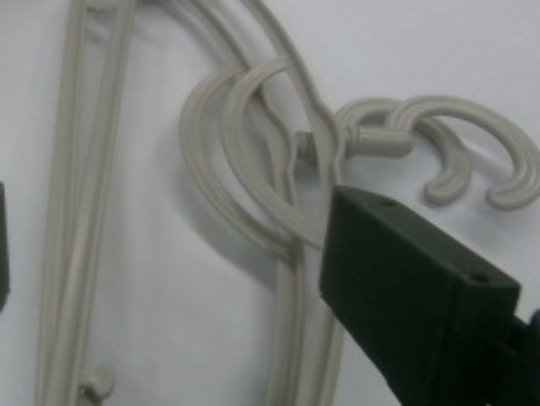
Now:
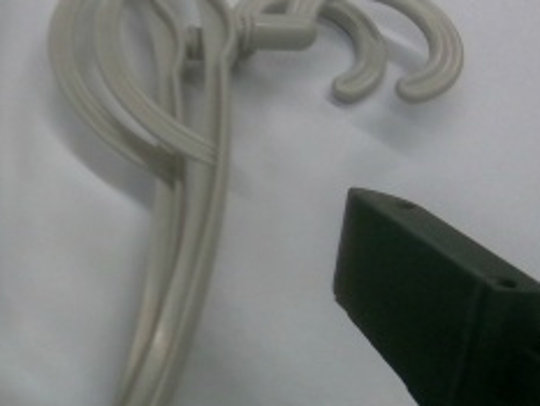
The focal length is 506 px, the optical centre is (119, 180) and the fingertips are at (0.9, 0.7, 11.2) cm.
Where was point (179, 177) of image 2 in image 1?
[300, 261]
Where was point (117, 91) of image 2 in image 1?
[238, 172]
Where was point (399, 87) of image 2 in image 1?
[489, 196]
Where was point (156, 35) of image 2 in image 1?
[269, 138]
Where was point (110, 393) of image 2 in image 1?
out of view
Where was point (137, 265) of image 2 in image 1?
[263, 335]
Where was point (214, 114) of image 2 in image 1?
[326, 209]
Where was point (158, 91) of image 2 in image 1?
[275, 182]
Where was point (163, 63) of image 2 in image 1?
[278, 163]
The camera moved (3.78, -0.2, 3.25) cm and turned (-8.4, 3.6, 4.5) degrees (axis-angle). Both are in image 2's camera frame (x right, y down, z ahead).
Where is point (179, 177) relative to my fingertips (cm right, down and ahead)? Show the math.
Match in image 1: (300, 261)
Lens distortion: small
With the camera's turn undone = (300, 261) rotated by (8.4, -3.6, -4.5) degrees = (266, 173)
Disparity in x = 266 - 179 = 87 px
Pixels from centre = 266 - 119 = 147 px
Depth = (focal length × move right - pixels from centre × move ahead) / disparity = (506 × 3.78 - 147 × 3.25) / 87 = (1912.68 - 477.75) / 87 = 1434.93 / 87 = 16.5 cm
Right of the camera = (x - centre x) × depth / focal length = (179 - 119) × 16.5 / 506 = 2.0 cm
Down from the camera = (y - centre y) × depth / focal length = (177 - 180) × 16.5 / 506 = -0.1 cm
From the fingertips = (right, down, depth) - fingertips = (2.0, -0.1, 16.5) - (0.9, 0.7, 11.2) = (1.1, -0.8, 5.3) cm
Between the fingers? no
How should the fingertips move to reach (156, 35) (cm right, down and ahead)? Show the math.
Match in image 1: (269, 138)
Lens distortion: small
With the camera's turn undone = (269, 138) rotated by (8.4, -3.6, -4.5) degrees = (232, 53)
Disparity in x = 232 - 156 = 76 px
Pixels from centre = 232 - 119 = 113 px
Depth = (focal length × move right - pixels from centre × move ahead) / disparity = (506 × 3.78 - 113 × 3.25) / 76 = (1912.68 - 367.25) / 76 = 1545.43 / 76 = 20.3 cm
Right of the camera = (x - centre x) × depth / focal length = (156 - 119) × 20.3 / 506 = 1.5 cm
Down from the camera = (y - centre y) × depth / focal length = (35 - 180) × 20.3 / 506 = -5.8 cm
From the fingertips = (right, down, depth) - fingertips = (1.5, -5.8, 20.3) - (0.9, 0.7, 11.2) = (0.6, -6.5, 9.1) cm
Between the fingers? no
